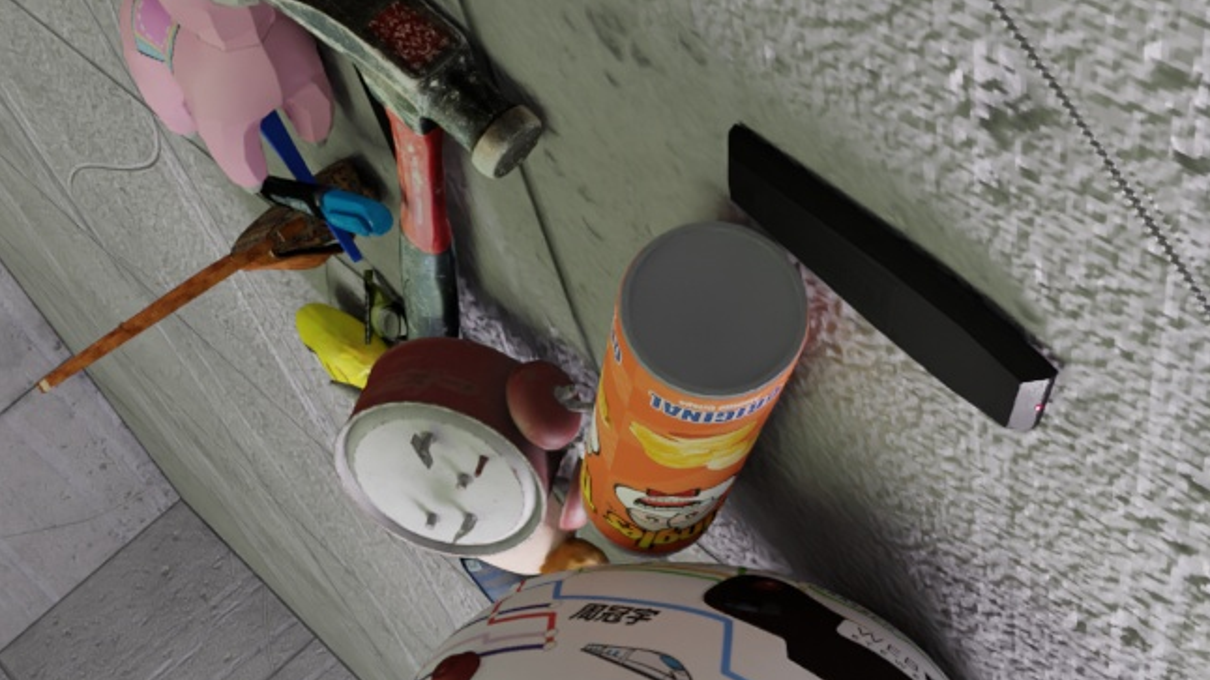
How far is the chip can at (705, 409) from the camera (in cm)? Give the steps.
Edge pixels: (761, 233), (606, 543)
Physical size parallel to the image plane ≈ 13.1 cm
Apparent size = sqrt((761 - 606)^2 + (543 - 233)^2) = 347 px
Focal length ≈ 1720 px
Distance = focal length * physical size / apparent size = 1720 * 13.1 / 347 = 64.9 cm
